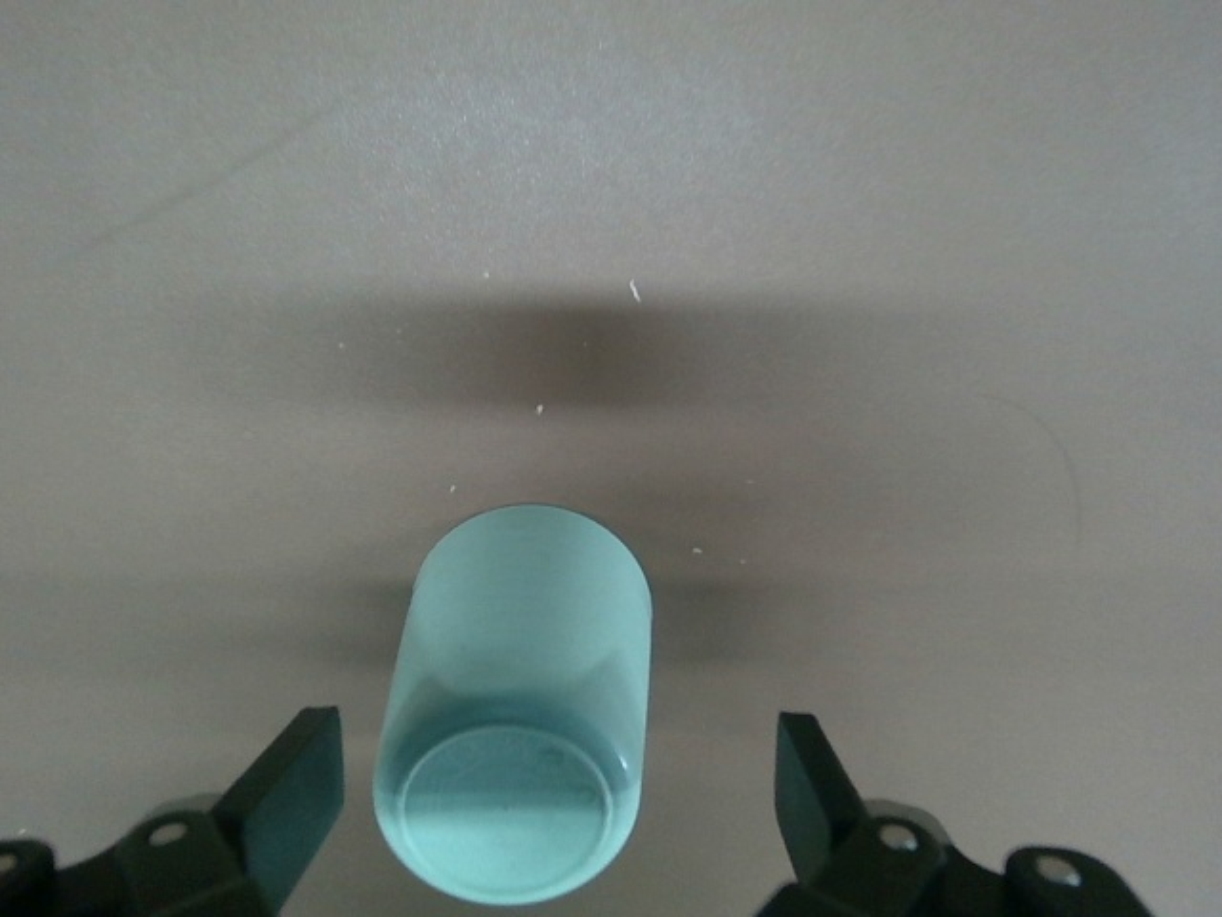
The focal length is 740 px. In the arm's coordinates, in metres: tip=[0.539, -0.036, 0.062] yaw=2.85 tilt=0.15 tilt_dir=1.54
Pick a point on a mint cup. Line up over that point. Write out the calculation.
Mint cup: pixel (516, 709)
Spot straight below the gripper: (567, 730)
Offset right in the image ≈ -0.010 m
Offset up in the image ≈ 0.015 m
Image right, in the arm's axes = (cos(yaw), sin(yaw)) = (cos(2.85), sin(2.85)) = (-0.958, 0.287)
Image up, in the arm's axes = (-sin(yaw), cos(yaw)) = (-0.287, -0.958)
Move = offset right × image right + offset up × image up = -0.010 × (-0.958, 0.287) + 0.015 × (-0.287, -0.958) = (0.005, -0.017) m
Goal = tip + move = (0.539, -0.036) + (0.005, -0.017) = (0.544, -0.053) m
Length of the move = √(0.005² + (-0.017)²) = 0.018 m
Already lined up (within 0.02 m)? 0.018 < 0.02, so yes
